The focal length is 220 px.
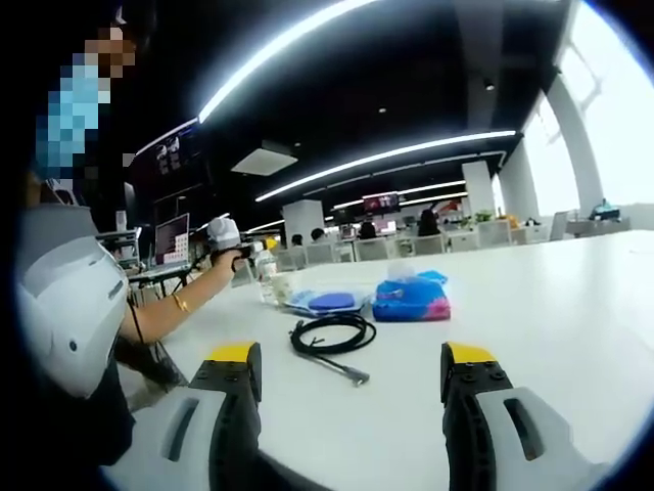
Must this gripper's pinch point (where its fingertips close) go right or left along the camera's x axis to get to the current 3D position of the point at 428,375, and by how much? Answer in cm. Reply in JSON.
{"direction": "right", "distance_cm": 7.8}

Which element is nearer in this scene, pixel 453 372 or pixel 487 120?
pixel 453 372

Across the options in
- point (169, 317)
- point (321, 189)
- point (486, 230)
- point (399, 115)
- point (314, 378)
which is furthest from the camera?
point (321, 189)

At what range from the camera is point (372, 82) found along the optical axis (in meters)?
2.190

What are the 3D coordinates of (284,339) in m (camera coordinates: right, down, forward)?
(-0.100, 0.154, 0.338)

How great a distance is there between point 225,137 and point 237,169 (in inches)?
35.15

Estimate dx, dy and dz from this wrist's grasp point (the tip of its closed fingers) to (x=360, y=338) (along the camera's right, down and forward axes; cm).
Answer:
(1.3, 7.1, 16.2)

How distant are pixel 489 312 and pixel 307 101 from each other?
3.168m

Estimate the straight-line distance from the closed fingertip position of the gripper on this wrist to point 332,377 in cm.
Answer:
12.7

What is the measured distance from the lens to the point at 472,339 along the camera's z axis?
233 mm

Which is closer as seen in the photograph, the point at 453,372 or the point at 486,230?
the point at 453,372

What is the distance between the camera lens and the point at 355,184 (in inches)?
210.09

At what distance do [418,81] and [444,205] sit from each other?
334.2cm

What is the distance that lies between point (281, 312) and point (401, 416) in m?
0.416

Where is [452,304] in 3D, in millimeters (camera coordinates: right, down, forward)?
(215, 110, 381)

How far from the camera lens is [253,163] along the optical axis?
3582mm

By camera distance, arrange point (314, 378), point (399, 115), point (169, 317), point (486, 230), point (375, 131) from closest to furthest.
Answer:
point (314, 378)
point (169, 317)
point (486, 230)
point (399, 115)
point (375, 131)

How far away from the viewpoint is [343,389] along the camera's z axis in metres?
0.191

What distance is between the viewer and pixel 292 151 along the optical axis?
3.753m

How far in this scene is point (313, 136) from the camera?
11.312 ft

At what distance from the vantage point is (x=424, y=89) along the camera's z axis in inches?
89.98

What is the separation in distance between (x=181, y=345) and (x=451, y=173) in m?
5.806

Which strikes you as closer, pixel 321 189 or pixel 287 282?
pixel 287 282

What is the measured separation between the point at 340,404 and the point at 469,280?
499mm

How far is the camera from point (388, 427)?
0.127 metres

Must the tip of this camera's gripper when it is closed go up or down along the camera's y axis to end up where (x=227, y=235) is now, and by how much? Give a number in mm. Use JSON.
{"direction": "up", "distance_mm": 86}

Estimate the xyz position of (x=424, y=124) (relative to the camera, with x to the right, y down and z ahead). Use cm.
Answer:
(145.4, -222.0, 322.3)
